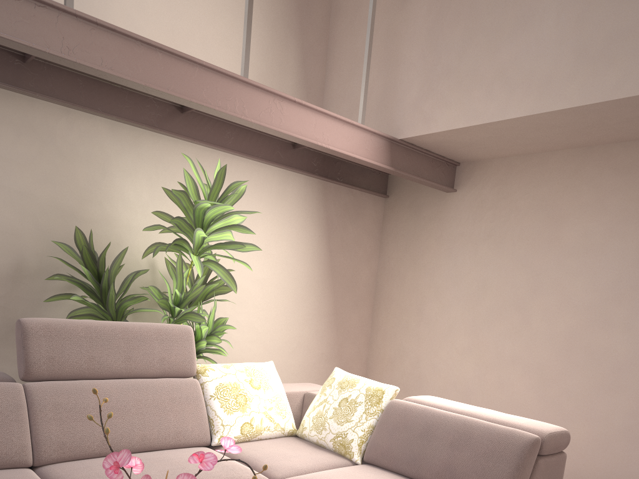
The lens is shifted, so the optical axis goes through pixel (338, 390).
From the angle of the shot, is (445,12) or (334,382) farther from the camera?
(445,12)

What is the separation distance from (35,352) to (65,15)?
4.66ft

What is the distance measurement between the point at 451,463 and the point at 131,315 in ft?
7.30

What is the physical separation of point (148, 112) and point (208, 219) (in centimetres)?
92

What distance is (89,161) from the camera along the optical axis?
3188 millimetres

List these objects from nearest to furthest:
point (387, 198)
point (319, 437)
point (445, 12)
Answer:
point (319, 437) → point (445, 12) → point (387, 198)

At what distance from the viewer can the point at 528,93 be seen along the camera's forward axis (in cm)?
308

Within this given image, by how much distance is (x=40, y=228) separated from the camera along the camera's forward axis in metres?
3.08

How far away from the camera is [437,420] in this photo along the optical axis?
2.54 m

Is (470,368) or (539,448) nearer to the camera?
(539,448)

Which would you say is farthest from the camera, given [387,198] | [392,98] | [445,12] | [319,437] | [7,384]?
[387,198]

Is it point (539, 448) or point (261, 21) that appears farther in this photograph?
point (261, 21)

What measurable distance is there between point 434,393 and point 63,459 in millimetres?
2888

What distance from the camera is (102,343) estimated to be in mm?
2505

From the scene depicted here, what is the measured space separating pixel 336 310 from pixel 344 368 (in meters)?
0.51

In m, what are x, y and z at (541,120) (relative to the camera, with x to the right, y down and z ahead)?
(1.13, -1.50, 3.14)

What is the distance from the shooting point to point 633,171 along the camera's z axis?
11.0 ft

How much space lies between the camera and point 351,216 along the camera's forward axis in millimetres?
4564

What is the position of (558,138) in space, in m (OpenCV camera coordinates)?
(1.33, -1.53, 3.42)

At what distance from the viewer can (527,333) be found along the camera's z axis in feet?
12.7

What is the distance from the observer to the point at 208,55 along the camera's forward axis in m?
3.64

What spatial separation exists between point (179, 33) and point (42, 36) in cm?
139

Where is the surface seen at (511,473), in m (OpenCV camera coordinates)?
(0.67, 0.33, 2.21)
